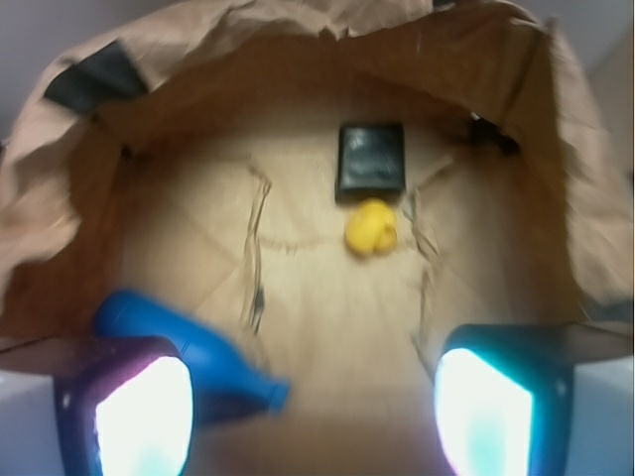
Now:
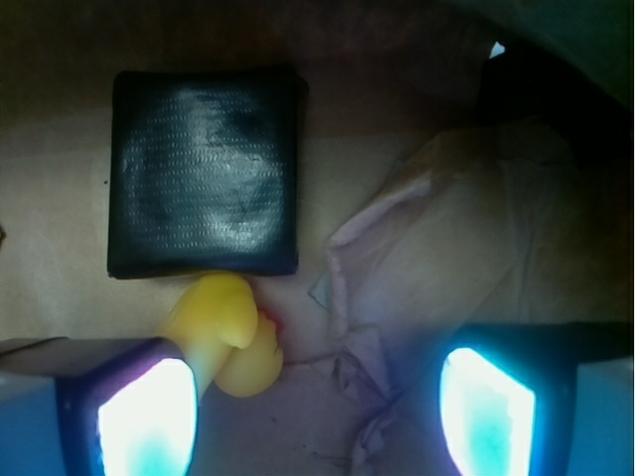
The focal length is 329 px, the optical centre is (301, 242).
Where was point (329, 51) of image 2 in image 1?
[410, 117]
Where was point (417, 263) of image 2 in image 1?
[448, 200]
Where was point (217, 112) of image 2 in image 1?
[375, 138]
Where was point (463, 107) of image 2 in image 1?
[465, 138]
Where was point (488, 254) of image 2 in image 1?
[479, 196]
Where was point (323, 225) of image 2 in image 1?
[408, 185]
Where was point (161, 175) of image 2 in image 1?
[357, 159]
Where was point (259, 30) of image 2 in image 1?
[384, 109]
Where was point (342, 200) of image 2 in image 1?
[416, 175]
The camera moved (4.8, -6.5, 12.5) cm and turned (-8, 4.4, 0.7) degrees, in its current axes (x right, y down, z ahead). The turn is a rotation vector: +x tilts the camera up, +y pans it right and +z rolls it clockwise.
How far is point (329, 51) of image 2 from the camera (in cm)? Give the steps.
Match in image 1: (410, 117)
Lens distortion: small
Corrected for the turn = (410, 117) rotated by (8, -4.4, -0.7) degrees = (387, 63)
Shift in x = 387 - 329 = 58 px
Pixels from centre = 387 - 301 = 86 px
Depth = (focal length * move right - pixels from centre * move ahead) / shift = (329 * 4.8 - 86 * 12.5) / 58 = (1579.2 - 1075) / 58 = 504.2 / 58 = 8.7 cm
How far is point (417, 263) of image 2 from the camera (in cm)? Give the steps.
Match in image 1: (448, 200)
Lens distortion: small
Corrected for the turn = (448, 200) rotated by (8, -4.4, -0.7) degrees = (421, 153)
Shift in y = 153 - 263 = -110 px
Pixels from centre = 153 - 242 = -89 px
Depth = (focal length * move down - pixels from centre * move ahead) / shift = (329 * (-6.5) - (-89) * 12.5) / (-110) = (-2138.5 - (-1112.5)) / (-110) = -1026 / (-110) = 9.3 cm
